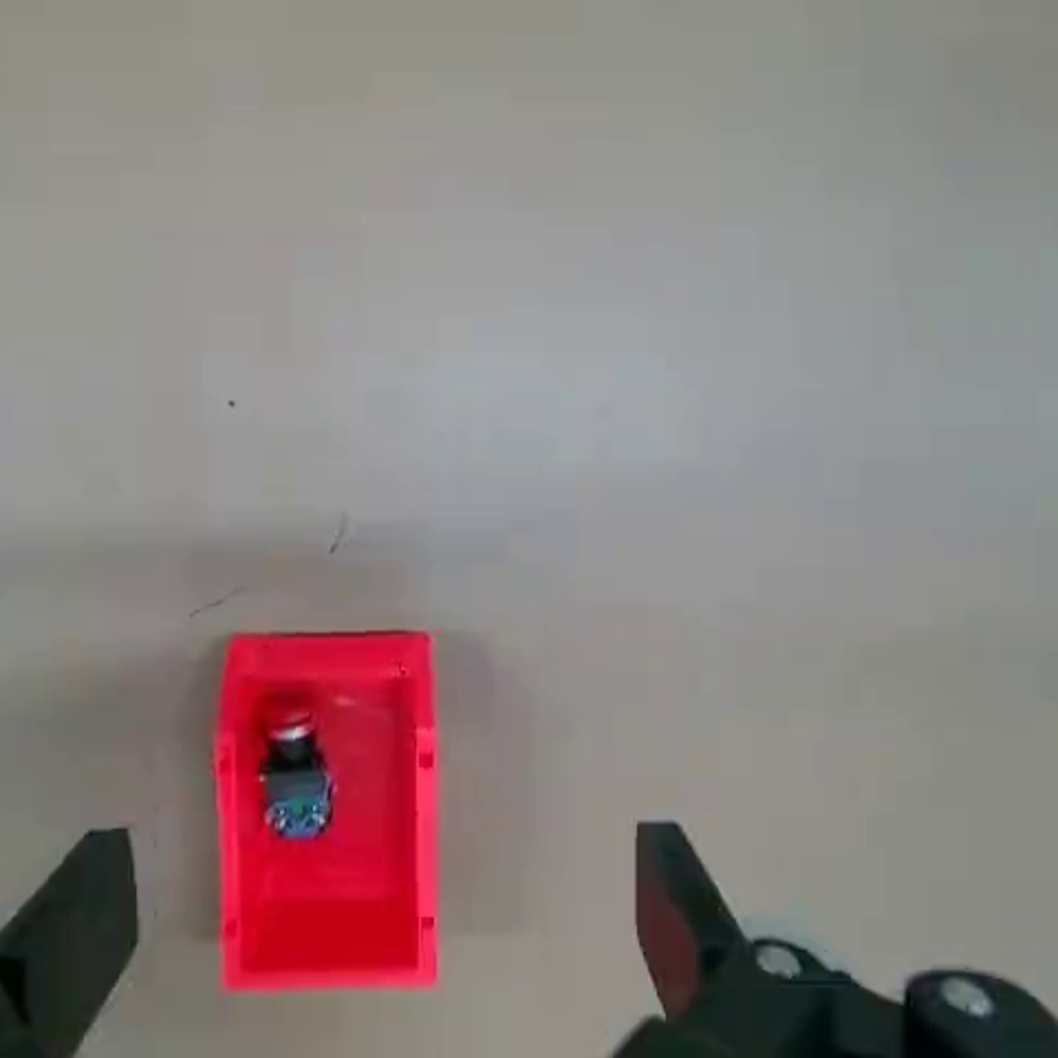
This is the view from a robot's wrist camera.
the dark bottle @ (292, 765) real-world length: 74 millimeters
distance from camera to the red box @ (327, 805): 487 millimeters
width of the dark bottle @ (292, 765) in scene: 35 millimeters
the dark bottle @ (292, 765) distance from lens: 478 millimeters
